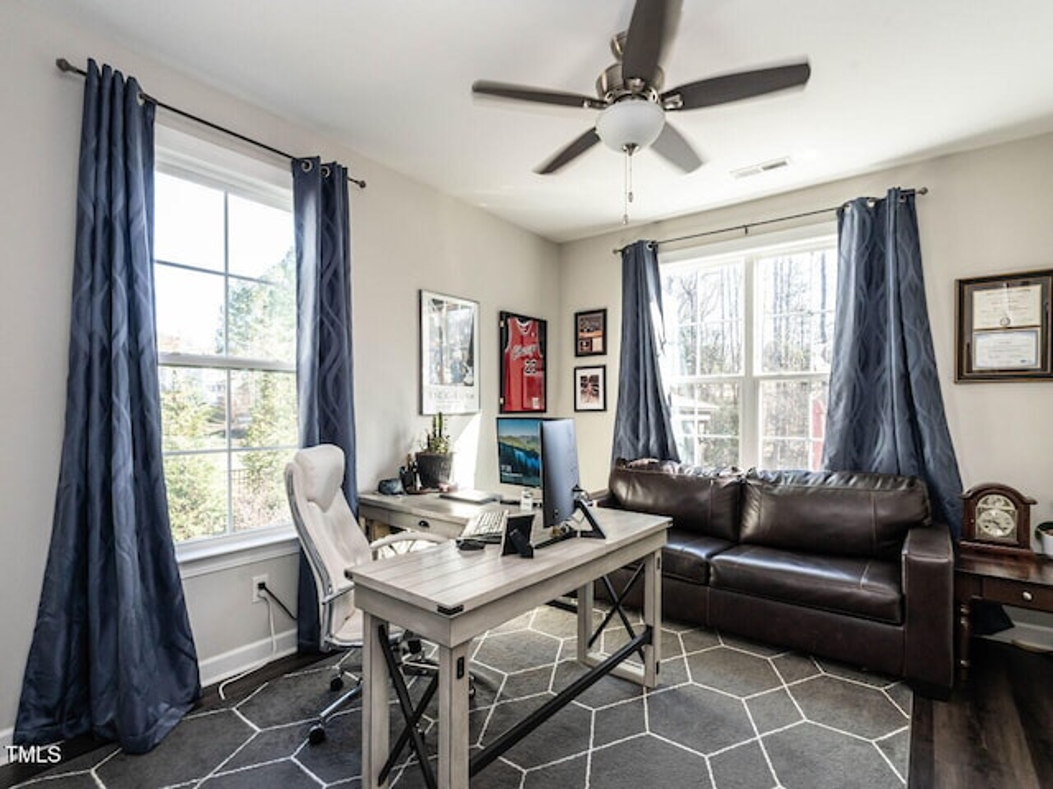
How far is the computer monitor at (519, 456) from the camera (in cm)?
225.0
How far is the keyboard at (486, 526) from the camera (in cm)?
217.4
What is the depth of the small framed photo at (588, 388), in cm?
457.4
